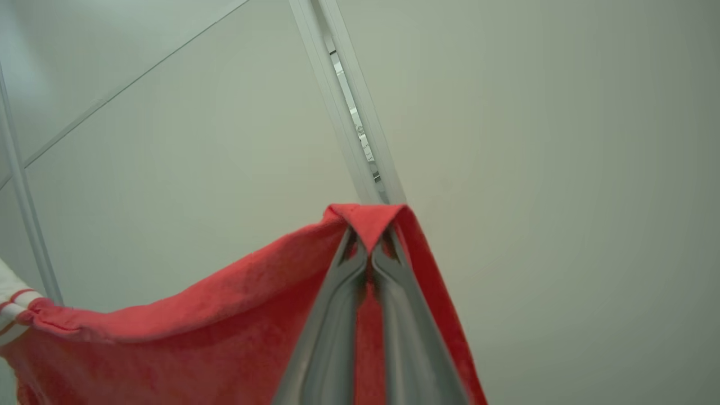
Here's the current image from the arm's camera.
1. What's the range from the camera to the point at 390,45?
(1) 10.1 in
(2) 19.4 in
2
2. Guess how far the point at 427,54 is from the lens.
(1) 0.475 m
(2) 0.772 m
1
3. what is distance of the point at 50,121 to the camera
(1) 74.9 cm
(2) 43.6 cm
1
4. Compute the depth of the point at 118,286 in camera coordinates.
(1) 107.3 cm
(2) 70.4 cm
2
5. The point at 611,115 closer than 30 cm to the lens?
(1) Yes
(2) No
2
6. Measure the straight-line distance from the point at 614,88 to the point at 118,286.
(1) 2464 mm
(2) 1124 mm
2
